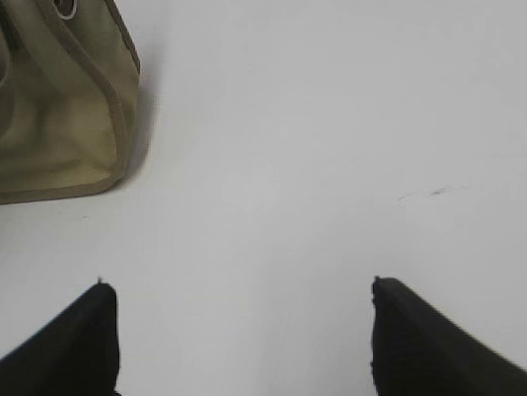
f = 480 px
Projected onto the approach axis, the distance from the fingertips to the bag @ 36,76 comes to 11 in.
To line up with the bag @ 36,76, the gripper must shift left.
